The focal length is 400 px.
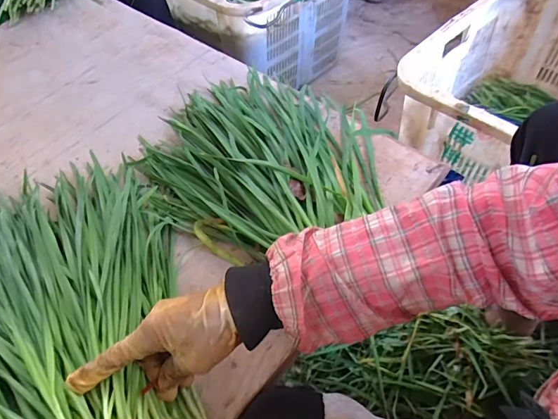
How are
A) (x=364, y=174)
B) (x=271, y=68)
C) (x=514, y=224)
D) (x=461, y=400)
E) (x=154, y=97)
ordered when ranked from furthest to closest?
(x=271, y=68) → (x=154, y=97) → (x=461, y=400) → (x=364, y=174) → (x=514, y=224)

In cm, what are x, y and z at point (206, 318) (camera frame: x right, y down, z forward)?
(-5.9, 8.8, 32.5)

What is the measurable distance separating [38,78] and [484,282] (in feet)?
2.56

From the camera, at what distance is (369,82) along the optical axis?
49.29 inches

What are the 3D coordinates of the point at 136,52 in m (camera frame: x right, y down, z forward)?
(-0.268, -0.296, 0.748)

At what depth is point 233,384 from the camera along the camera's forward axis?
40.6cm

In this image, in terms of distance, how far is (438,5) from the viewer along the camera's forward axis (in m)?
1.45

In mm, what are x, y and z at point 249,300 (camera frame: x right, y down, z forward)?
(-24, 72, 321)

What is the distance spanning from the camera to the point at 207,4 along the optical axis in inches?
36.10

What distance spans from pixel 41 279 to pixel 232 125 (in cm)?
30.9

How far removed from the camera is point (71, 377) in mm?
329

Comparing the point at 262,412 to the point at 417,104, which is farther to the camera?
the point at 417,104

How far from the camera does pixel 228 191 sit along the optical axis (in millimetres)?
523

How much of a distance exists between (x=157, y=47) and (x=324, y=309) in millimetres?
622

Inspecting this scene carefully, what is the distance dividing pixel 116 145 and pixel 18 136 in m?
0.17

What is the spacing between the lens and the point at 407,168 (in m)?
0.55

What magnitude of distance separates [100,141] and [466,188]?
53.1cm

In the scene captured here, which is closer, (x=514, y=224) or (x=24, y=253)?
(x=514, y=224)

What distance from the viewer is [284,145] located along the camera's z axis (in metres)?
0.53

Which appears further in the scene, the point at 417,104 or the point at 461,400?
the point at 417,104

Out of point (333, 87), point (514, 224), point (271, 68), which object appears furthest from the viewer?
point (333, 87)

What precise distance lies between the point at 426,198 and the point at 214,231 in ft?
0.92

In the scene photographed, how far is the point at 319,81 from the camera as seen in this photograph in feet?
4.06
